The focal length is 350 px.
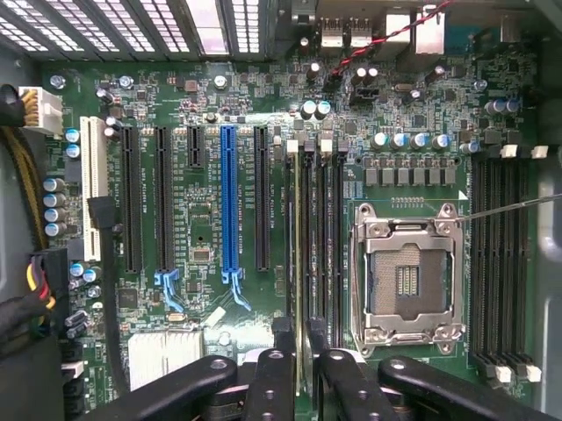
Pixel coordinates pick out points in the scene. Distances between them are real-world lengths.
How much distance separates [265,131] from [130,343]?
15.4cm

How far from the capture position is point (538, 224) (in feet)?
0.767

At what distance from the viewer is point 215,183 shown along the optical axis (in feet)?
0.723

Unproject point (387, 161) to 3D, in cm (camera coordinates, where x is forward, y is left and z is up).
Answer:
(22.5, -7.0, 3.5)

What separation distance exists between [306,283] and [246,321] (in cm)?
4.6

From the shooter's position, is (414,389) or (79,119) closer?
(414,389)

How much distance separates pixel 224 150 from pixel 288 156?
39mm

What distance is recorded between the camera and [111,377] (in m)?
0.219

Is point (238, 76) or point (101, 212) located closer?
point (101, 212)

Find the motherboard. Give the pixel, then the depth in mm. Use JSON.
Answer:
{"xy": [198, 254], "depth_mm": 221}

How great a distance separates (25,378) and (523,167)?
0.313m

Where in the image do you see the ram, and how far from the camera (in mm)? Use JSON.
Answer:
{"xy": [299, 254], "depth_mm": 223}

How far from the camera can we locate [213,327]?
8.81 inches

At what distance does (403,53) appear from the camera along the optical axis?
0.208 metres

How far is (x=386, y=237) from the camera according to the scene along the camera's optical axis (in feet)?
0.737

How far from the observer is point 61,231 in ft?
0.694

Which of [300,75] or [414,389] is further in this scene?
[300,75]

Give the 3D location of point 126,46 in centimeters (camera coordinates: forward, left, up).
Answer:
(19.5, 8.8, 9.6)

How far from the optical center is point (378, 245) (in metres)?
0.222
